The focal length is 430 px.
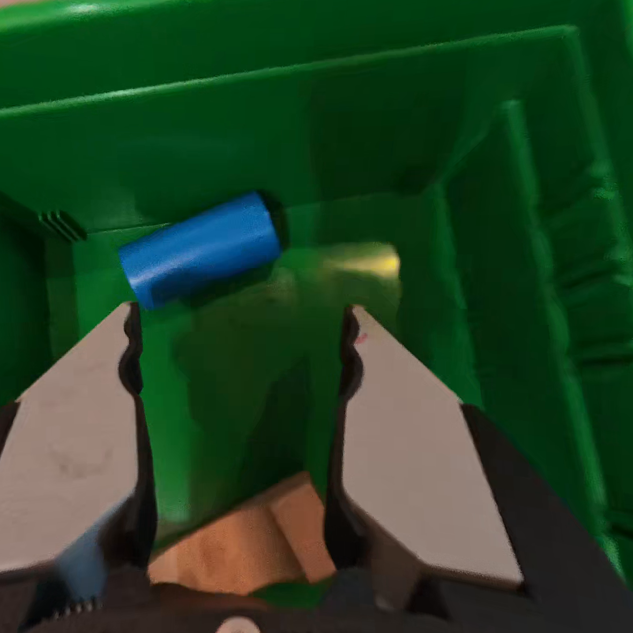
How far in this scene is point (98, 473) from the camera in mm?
68

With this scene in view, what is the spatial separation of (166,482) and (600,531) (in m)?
0.149

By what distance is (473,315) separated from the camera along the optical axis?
19.4 cm

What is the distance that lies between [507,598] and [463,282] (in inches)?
5.92

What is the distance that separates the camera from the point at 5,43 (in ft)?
0.330

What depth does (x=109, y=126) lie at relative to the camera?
5.20 inches

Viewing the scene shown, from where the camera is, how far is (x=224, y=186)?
0.579 ft

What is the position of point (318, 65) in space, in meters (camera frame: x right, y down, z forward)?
(-0.001, -0.071, 0.131)

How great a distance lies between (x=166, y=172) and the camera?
160 mm

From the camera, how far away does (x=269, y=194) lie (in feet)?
0.618

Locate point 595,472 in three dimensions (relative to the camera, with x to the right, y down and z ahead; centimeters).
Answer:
(8.0, 4.7, 14.1)

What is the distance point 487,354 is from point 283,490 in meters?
0.098

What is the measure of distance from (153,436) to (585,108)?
182mm

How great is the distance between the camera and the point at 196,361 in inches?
7.21

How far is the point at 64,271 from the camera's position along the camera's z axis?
0.183m

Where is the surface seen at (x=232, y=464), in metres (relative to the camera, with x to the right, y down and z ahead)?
(-0.037, 0.064, 0.177)
